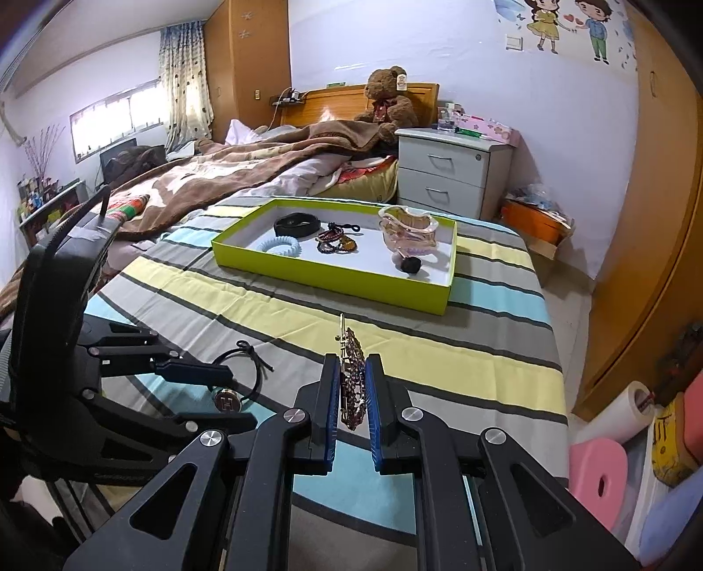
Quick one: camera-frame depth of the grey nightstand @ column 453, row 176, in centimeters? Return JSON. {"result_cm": 90.0}
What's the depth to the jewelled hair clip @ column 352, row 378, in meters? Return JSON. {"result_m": 0.111}
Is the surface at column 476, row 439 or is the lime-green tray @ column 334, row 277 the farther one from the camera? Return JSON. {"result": "lime-green tray @ column 334, row 277"}
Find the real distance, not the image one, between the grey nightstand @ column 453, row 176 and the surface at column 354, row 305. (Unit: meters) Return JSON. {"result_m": 0.883}
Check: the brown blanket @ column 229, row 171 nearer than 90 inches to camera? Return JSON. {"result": true}
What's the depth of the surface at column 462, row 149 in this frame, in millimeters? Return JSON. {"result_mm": 815}
